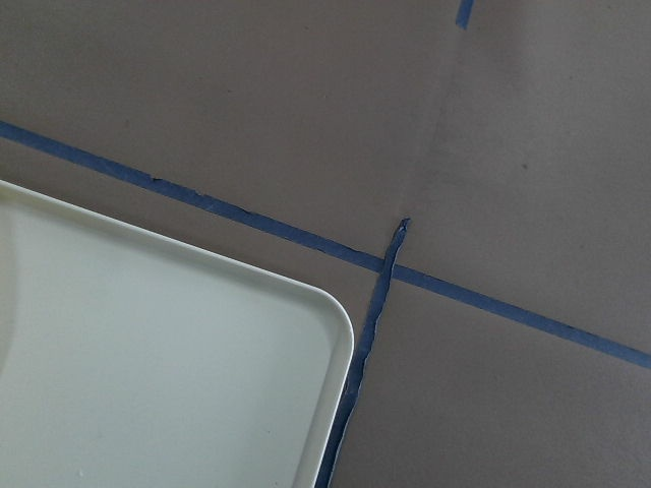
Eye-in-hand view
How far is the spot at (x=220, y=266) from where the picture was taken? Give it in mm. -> 301 mm.
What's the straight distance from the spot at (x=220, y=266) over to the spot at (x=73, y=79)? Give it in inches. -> 6.4 in.
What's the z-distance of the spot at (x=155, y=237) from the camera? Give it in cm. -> 29.5 cm.
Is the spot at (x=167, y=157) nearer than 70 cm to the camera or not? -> Yes.
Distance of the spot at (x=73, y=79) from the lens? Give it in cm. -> 31.6 cm.
